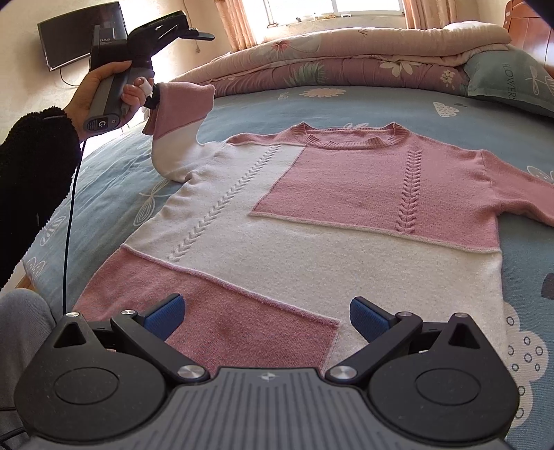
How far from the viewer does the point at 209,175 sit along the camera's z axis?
1.358 feet

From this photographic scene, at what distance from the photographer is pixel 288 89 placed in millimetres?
875

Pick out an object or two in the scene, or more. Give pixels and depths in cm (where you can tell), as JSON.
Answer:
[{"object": "cable", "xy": [71, 215]}, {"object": "wall TV", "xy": [80, 35]}, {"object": "blue flowered bedsheet", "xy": [346, 104], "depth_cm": 58.8}, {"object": "blue pillow", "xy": [509, 76]}, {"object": "rolled quilt", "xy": [346, 59], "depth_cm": 74.3}]

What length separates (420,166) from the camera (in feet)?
0.987

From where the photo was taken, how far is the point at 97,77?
0.701ft

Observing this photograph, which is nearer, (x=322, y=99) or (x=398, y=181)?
(x=398, y=181)

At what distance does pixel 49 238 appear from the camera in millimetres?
445

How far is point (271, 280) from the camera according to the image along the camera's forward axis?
227 millimetres

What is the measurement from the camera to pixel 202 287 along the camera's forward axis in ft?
0.770

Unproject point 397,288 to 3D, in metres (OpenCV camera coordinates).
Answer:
(0.106, 0.041, 0.190)

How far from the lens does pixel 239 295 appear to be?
223 millimetres

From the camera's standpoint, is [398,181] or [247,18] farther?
[247,18]

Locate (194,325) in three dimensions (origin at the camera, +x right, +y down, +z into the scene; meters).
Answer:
(-0.064, 0.076, 0.210)

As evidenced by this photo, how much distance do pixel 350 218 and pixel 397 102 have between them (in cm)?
51.2

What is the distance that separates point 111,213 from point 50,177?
0.789ft

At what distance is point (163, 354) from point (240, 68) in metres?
1.171

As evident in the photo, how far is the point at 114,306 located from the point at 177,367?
0.246m

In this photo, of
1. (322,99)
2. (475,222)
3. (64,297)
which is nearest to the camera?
(475,222)
